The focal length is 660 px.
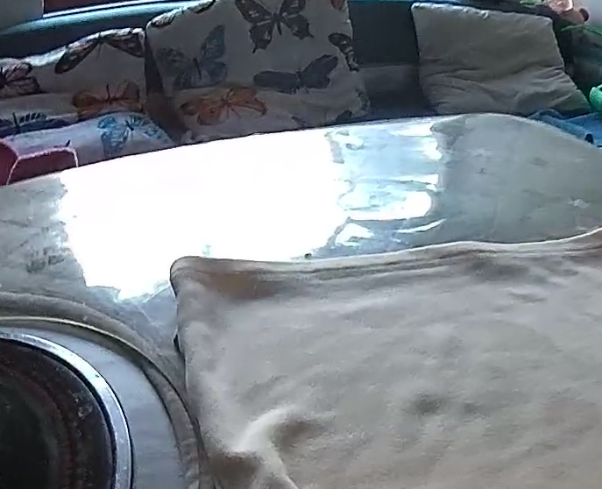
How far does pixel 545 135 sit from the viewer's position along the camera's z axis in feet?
2.035

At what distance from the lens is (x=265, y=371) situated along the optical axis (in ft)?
0.853

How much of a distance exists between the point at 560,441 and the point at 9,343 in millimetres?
259

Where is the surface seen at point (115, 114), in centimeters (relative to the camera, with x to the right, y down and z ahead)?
(-49.0, -35.4, 165.3)

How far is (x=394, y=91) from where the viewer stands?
6.951 feet

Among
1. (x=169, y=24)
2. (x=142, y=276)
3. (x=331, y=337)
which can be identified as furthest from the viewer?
(x=169, y=24)

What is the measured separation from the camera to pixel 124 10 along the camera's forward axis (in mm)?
1782

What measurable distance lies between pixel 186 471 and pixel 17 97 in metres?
1.587

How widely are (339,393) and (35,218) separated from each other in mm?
290

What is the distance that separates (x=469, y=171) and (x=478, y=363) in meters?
0.274

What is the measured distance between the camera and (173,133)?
1723 millimetres

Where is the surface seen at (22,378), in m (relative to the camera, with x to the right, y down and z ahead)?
(-0.131, 0.055, 0.279)

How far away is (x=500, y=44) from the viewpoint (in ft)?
6.928

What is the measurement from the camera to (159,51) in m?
1.732

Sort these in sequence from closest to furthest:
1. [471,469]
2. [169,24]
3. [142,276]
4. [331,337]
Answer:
[471,469] < [331,337] < [142,276] < [169,24]

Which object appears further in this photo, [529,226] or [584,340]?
[529,226]

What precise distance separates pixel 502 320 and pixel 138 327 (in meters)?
0.175

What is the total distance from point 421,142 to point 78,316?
0.361 metres

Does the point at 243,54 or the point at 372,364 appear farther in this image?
the point at 243,54

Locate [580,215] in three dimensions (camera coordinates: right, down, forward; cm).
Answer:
(19.6, -2.6, 43.5)

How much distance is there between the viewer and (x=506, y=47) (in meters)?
2.116

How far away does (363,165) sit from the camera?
0.512 meters
